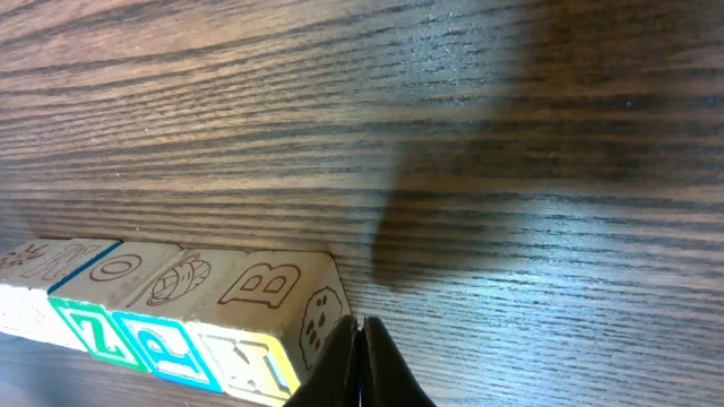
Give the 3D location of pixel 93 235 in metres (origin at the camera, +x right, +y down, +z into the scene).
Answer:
(-0.106, 0.013, 0.145)

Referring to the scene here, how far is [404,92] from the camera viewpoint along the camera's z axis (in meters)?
0.073

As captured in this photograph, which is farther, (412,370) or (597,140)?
(412,370)

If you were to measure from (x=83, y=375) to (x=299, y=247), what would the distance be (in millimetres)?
240

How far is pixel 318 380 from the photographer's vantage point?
2.42 inches

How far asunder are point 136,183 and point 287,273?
0.062 meters

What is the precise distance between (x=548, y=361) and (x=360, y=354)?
5.3 centimetres

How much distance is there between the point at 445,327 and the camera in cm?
10.3

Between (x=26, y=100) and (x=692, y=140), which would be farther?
(x=26, y=100)

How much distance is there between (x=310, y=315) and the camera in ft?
0.303

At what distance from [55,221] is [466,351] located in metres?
0.166

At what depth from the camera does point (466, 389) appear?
11.3 centimetres

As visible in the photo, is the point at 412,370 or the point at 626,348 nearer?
the point at 626,348

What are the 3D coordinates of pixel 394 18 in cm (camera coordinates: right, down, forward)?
(0.7, -3.4, 6.7)

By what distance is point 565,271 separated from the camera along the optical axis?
0.266 ft

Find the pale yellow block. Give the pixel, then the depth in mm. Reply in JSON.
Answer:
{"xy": [266, 311], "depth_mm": 88}

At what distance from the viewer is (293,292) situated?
0.092 meters

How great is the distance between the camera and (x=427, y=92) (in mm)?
72
